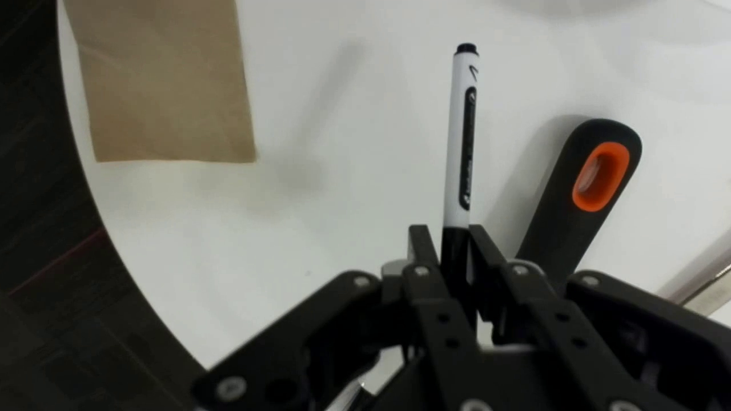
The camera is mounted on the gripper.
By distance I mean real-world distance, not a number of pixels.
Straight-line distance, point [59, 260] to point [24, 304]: 23.9cm.
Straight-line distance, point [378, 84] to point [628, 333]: 17.4cm.
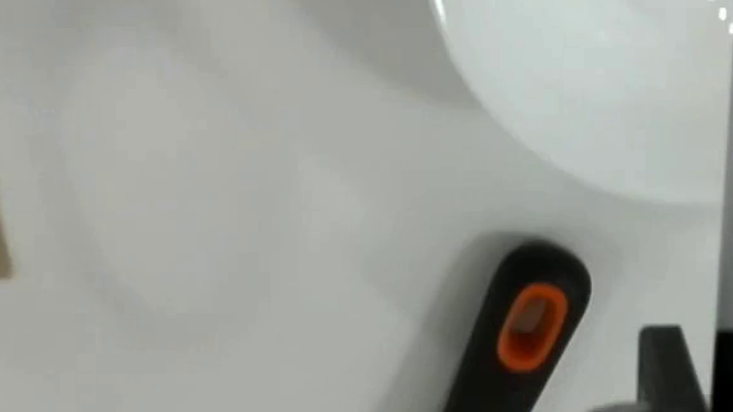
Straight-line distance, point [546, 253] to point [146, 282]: 15.4cm.
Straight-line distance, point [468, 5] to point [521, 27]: 1.9cm.
